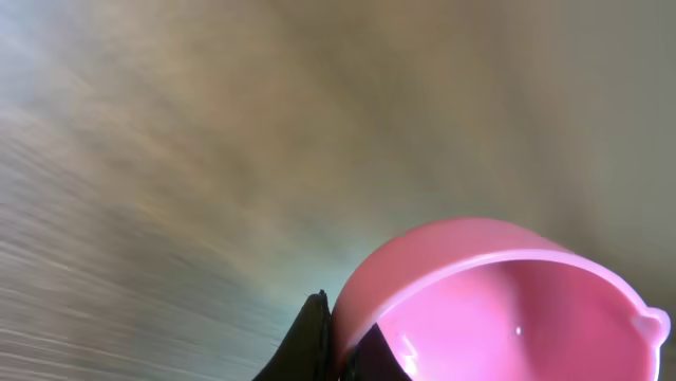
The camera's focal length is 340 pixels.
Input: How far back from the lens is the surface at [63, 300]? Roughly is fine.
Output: 15 centimetres
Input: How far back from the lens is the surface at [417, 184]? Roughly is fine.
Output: 29 centimetres
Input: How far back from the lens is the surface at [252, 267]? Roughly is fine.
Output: 20 centimetres
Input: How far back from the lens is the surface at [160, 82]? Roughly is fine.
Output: 16 centimetres
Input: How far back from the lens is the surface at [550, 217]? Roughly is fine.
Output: 49 centimetres
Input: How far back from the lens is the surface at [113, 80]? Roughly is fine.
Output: 15 centimetres
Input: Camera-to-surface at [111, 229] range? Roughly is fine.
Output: 16 centimetres
